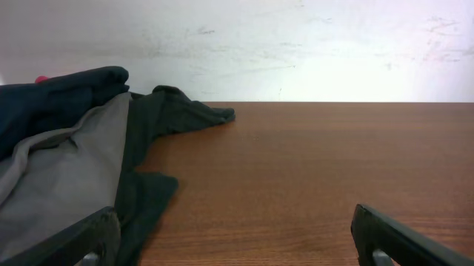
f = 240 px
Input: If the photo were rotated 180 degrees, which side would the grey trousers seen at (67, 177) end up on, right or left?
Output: right
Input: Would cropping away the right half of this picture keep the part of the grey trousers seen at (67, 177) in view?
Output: yes
